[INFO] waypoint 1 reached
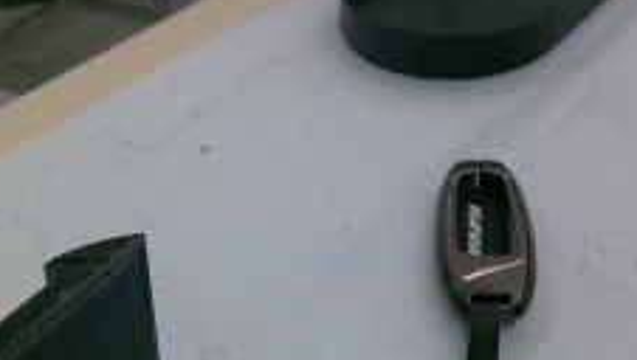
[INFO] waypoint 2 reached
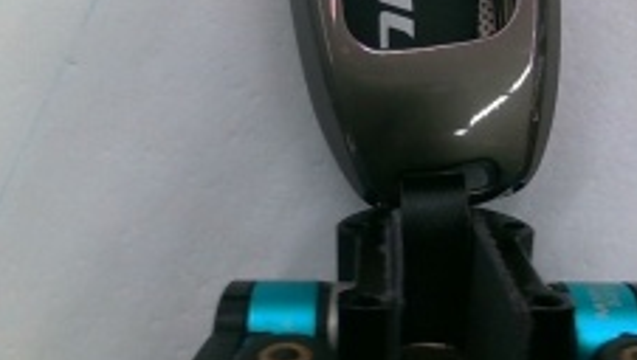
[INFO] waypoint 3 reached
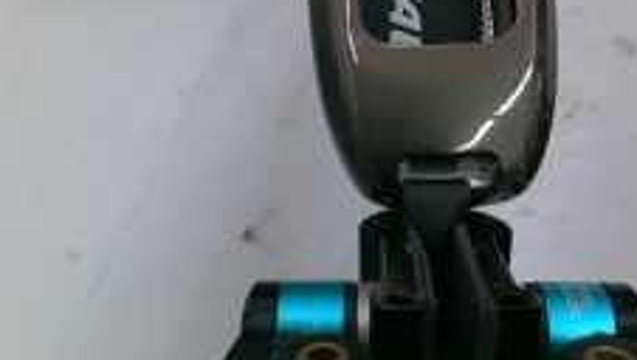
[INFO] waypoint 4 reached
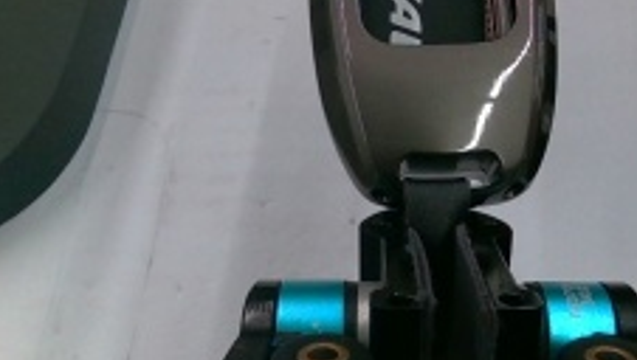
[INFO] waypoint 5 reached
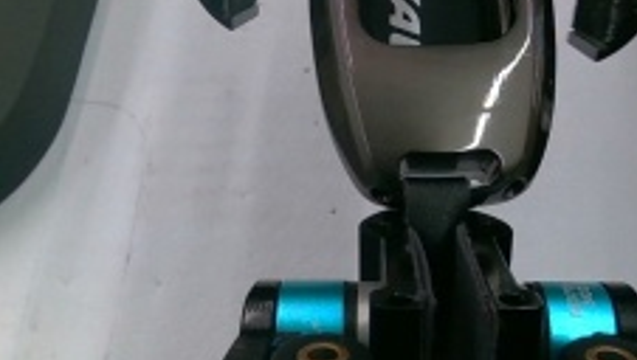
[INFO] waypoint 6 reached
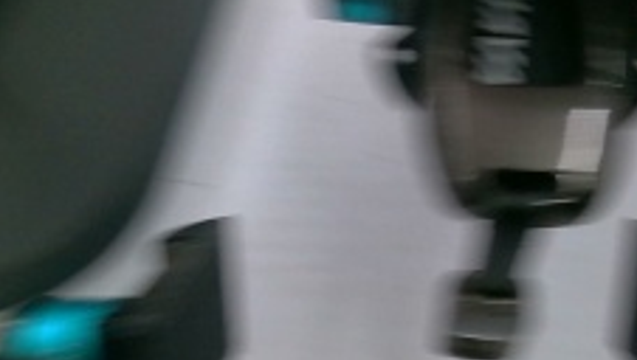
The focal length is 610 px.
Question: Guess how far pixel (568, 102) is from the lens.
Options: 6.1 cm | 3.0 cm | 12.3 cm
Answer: 12.3 cm

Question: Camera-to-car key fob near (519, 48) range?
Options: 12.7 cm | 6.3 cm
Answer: 12.7 cm

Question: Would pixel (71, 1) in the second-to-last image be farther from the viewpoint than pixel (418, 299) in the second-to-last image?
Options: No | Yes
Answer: Yes

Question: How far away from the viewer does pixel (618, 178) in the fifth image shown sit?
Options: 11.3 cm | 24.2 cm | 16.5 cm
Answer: 24.2 cm

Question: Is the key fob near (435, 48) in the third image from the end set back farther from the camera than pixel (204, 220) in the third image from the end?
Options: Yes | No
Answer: No

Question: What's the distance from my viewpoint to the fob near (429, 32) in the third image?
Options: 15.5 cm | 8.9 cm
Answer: 8.9 cm

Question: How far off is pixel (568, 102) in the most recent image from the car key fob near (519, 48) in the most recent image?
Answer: 1.5 cm.

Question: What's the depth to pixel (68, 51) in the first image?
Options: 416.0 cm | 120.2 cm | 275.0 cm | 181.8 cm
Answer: 181.8 cm

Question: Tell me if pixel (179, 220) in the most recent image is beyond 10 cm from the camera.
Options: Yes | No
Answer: Yes

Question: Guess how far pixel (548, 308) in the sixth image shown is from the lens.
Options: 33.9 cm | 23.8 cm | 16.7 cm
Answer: 23.8 cm

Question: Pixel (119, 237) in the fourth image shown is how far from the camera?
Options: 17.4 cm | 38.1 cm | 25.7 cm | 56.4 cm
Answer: 25.7 cm

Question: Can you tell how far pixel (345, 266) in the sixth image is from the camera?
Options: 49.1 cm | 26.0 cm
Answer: 26.0 cm

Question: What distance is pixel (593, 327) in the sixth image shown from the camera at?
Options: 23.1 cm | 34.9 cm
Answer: 23.1 cm

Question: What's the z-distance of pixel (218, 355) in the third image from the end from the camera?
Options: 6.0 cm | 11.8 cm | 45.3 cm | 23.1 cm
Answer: 23.1 cm

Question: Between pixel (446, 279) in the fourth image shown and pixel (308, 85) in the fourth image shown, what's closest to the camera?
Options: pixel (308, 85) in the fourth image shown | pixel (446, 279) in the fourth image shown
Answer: pixel (446, 279) in the fourth image shown

